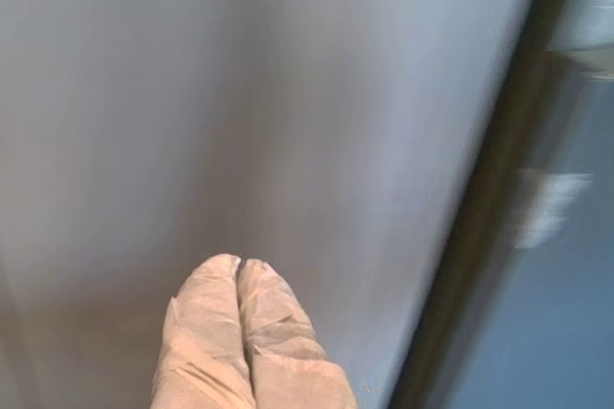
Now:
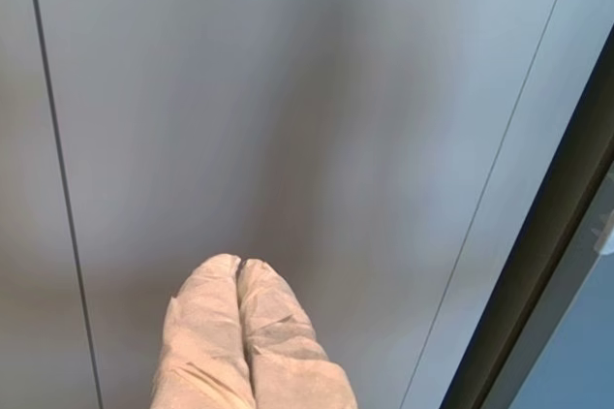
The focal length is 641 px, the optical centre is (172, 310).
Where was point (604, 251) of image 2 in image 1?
[528, 245]
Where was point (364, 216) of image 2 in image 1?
[295, 225]
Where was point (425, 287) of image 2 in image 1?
[361, 290]
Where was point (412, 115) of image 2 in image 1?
[333, 123]
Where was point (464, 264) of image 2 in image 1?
[397, 264]
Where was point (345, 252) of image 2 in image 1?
[279, 262]
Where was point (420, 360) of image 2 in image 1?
[362, 361]
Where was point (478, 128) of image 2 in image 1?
[400, 131]
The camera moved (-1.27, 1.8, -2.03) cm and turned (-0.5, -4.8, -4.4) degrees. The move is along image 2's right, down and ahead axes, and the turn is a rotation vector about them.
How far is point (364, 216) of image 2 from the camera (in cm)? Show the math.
Match in image 1: (295, 225)
Lens distortion: small
Without the rotation = (295, 225) rotated by (0.5, 4.8, 4.4) degrees = (358, 230)
Parallax in y = 230 - 216 = 14 px
Pixels from centre = 230 - 310 = -80 px
Depth = (focal length * move down - pixels from centre * move ahead) / parallax = (641 * 1.8 - (-80) * (-2.03)) / 14 = (1153.8 - 162.4) / 14 = 991.4 / 14 = 70.8 cm
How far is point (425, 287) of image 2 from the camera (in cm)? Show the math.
Match in image 1: (361, 290)
Lens distortion: small
Without the rotation = (361, 290) rotated by (0.5, 4.8, 4.4) degrees = (422, 301)
Parallax in y = 301 - 287 = 14 px
Pixels from centre = 301 - 310 = -9 px
Depth = (focal length * move down - pixels from centre * move ahead) / parallax = (641 * 1.8 - (-9) * (-2.03)) / 14 = (1153.8 - 18.27) / 14 = 1135.53 / 14 = 81.1 cm
